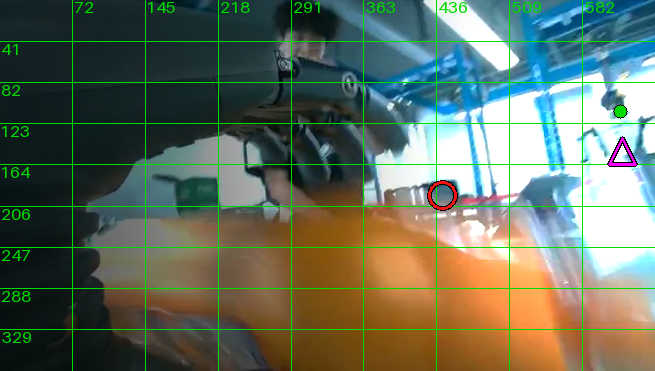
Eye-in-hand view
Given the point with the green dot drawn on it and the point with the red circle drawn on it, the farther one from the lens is the point with the green dot drawn on it.
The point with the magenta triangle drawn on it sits 2.53m from the camera.
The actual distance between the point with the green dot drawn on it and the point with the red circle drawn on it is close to 1.94m.
